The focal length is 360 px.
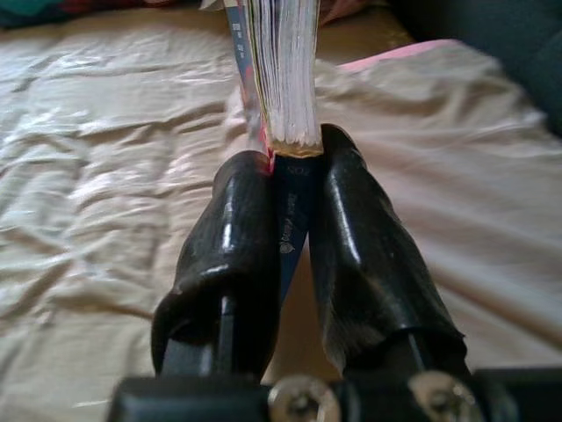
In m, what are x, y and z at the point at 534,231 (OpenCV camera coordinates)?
(0.206, 0.019, 0.280)

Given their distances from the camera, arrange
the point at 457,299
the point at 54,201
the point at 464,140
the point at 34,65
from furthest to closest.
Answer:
the point at 34,65 → the point at 54,201 → the point at 464,140 → the point at 457,299

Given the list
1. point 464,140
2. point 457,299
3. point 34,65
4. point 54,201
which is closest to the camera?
point 457,299

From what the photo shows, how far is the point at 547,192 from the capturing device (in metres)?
0.309

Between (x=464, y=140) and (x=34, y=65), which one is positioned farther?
(x=34, y=65)

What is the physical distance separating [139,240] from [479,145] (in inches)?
16.27

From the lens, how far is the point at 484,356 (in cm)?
23.2

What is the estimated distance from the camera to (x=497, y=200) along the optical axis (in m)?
0.304

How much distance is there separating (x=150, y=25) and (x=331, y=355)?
93.4 centimetres

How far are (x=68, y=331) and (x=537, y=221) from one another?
472 millimetres

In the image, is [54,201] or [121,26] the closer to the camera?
[54,201]

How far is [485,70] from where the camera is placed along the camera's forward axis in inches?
16.62

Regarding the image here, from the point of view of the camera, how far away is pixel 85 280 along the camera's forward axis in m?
0.420

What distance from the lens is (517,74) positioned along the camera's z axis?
472mm

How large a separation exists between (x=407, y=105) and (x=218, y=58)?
464 millimetres

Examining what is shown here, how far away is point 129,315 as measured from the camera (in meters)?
0.392

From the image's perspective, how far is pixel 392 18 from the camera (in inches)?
32.12

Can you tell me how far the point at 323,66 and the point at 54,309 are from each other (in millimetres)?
441

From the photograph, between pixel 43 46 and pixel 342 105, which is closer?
pixel 342 105

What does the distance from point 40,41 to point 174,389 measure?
3.373 feet

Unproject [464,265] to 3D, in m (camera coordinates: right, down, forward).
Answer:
(0.142, 0.044, 0.268)

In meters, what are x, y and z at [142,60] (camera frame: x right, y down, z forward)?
(-0.289, -0.313, 0.745)

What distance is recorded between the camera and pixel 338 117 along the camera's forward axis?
0.403 metres
